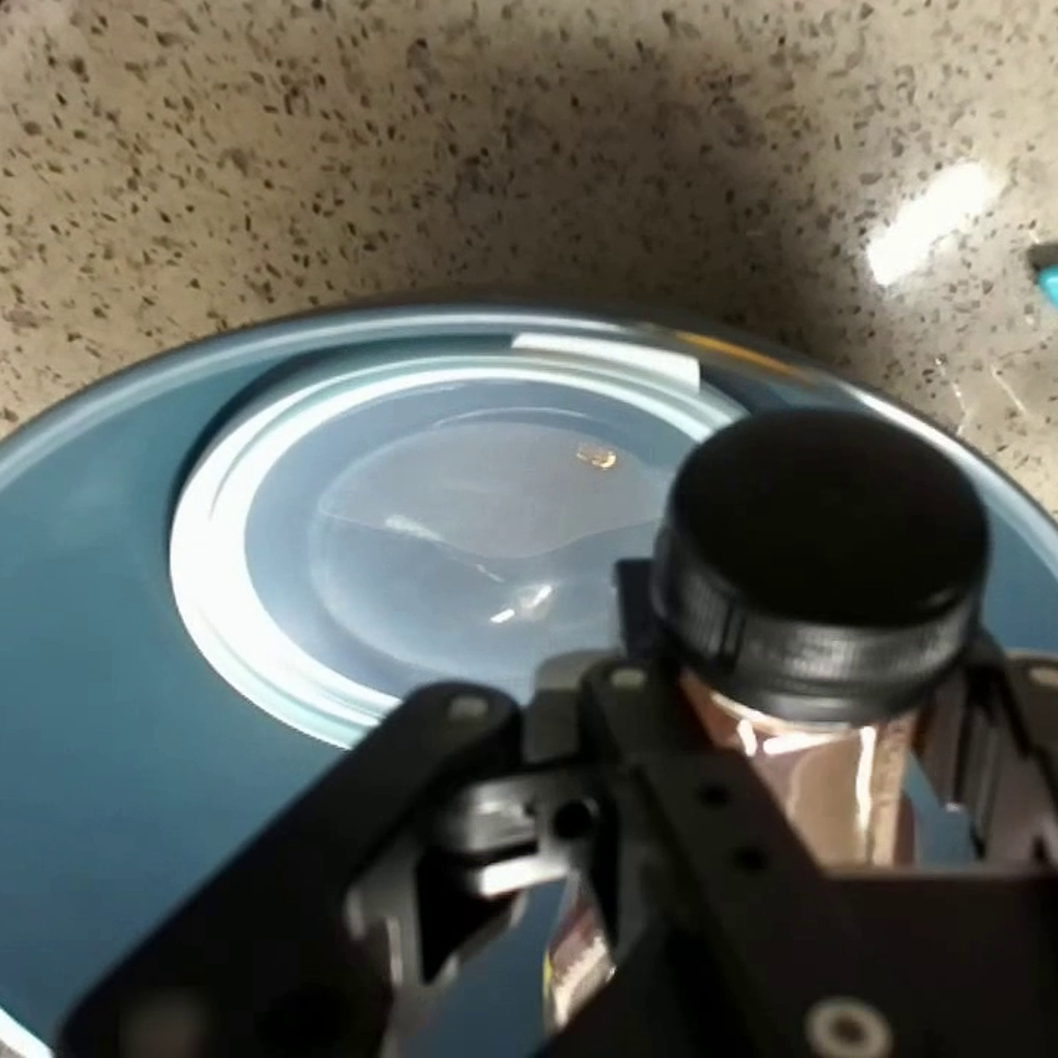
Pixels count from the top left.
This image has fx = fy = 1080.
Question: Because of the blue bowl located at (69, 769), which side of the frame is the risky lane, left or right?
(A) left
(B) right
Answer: (A) left

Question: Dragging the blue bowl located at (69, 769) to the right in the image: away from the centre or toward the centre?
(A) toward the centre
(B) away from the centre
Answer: (A) toward the centre

